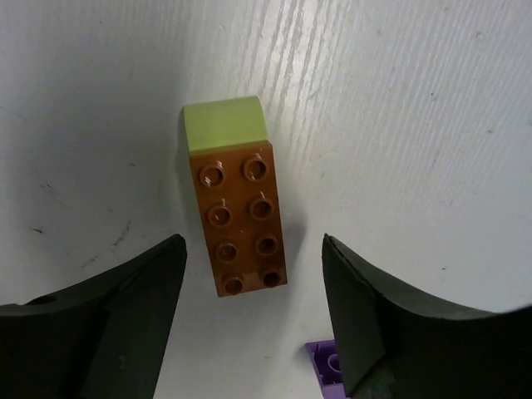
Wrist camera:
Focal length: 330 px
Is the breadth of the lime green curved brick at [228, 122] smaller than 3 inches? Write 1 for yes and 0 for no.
1
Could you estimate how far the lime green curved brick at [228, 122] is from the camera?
~5 inches
